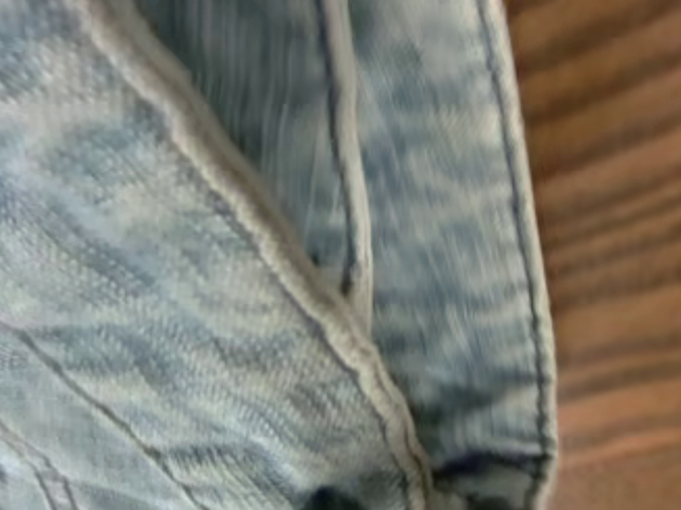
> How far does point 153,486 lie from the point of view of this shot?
156 mm
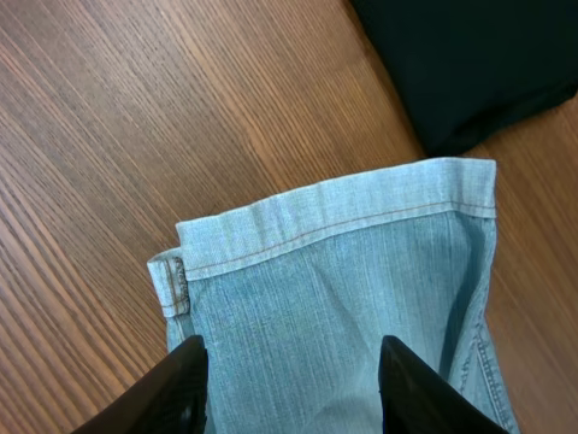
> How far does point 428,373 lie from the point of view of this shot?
73 mm
